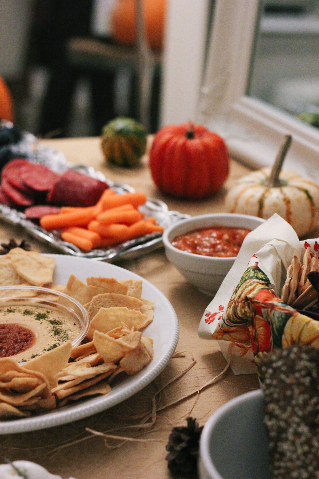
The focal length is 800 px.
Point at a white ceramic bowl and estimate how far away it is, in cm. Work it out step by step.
Location: (199, 263)
Endpoints: (183, 275), (235, 213)
Apparent size = sqrt((235 - 183)**2 + (275 - 213)**2) = 81 px
Real size ~ 10.4 cm
Depth = focal length * real size / apparent size = 800 * 10.4 / 81 = 102.7 cm
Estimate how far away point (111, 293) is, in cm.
93.5
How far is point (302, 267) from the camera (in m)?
0.839
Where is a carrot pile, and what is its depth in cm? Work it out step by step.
Location: (103, 221)
Endpoints: (42, 227), (154, 218)
Apparent size = sqrt((154 - 42)**2 + (227 - 218)**2) = 112 px
Real size ~ 16.6 cm
Depth = focal length * real size / apparent size = 800 * 16.6 / 112 = 118.6 cm
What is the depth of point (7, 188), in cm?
129.7
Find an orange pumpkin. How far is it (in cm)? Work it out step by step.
Location: (189, 161)
Endpoints: (151, 145), (226, 177)
Apparent size = sqrt((226 - 151)**2 + (177 - 145)**2) = 82 px
Real size ~ 14.0 cm
Depth = focal length * real size / apparent size = 800 * 14.0 / 82 = 136.6 cm
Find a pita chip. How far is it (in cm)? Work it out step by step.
Location: (116, 319)
Endpoints: (90, 323), (148, 317)
Apparent size = sqrt((148 - 90)**2 + (323 - 317)**2) = 58 px
Real size ~ 6.6 cm
Depth = focal length * real size / apparent size = 800 * 6.6 / 58 = 91.0 cm
